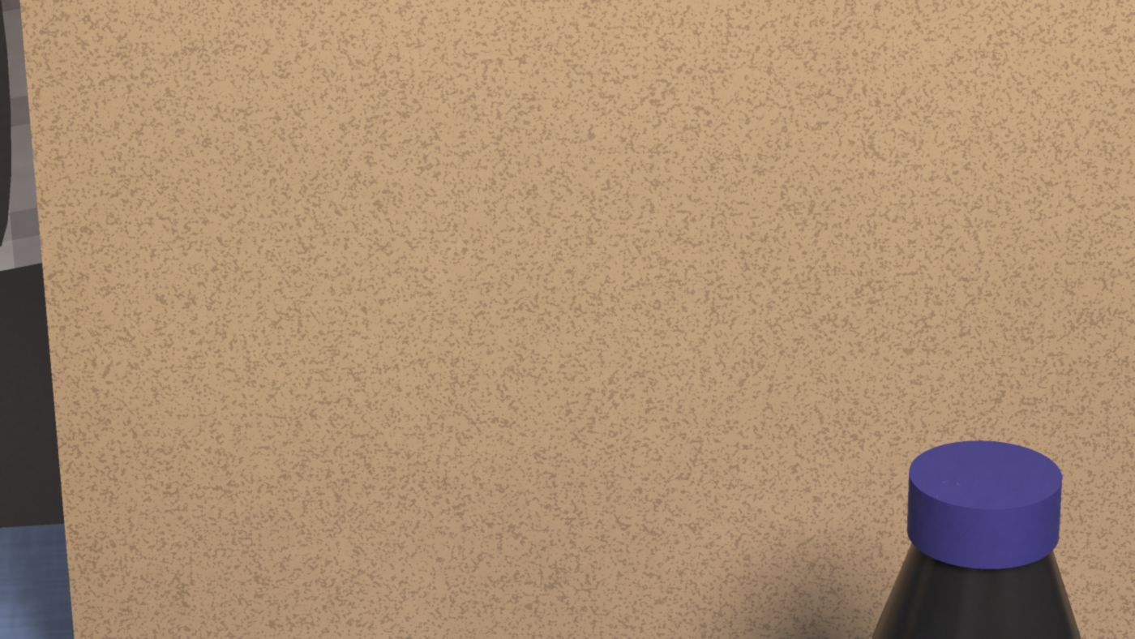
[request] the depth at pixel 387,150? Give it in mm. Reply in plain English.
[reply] From the viewpoint of this photo, pixel 387,150 is 743mm away.
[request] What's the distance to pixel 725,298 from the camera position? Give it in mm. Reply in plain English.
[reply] The depth of pixel 725,298 is 759mm.
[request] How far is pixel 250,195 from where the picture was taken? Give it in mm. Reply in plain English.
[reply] The estimated depth of pixel 250,195 from the camera is 748mm.
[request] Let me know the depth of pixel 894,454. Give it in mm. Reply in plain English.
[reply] In camera coordinates, pixel 894,454 has a depth of 776mm.
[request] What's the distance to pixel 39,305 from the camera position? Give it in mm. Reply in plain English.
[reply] Pixel 39,305 appears at a camera distance of 1034mm.
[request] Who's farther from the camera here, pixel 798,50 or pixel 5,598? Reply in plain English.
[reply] Of pixel 798,50 and pixel 5,598, the one sitting further away is pixel 5,598.
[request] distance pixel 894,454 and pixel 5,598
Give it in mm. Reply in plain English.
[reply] The direct distance between pixel 894,454 and pixel 5,598 works out to 245mm.
